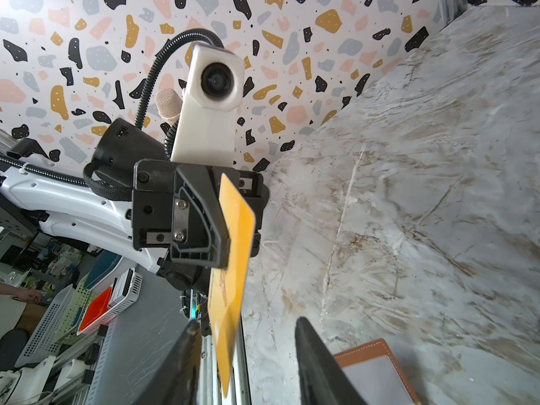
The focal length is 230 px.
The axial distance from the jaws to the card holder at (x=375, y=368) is 0.080 m.
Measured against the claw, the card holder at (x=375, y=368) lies right.
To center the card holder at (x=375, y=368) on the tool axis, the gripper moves 0.140 m to the right and 0.175 m down.
